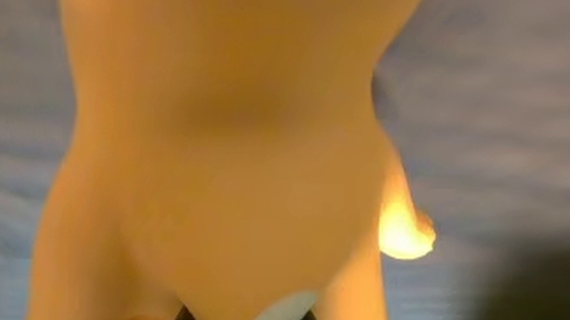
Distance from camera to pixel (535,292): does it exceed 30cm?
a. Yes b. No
b. No
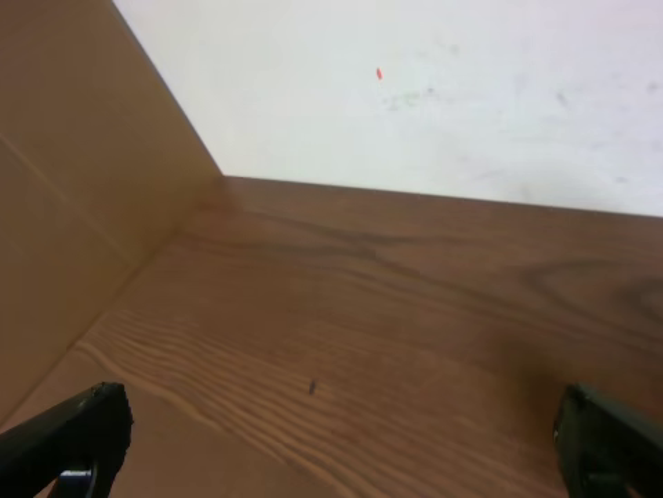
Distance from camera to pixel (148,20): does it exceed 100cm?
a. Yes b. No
b. No
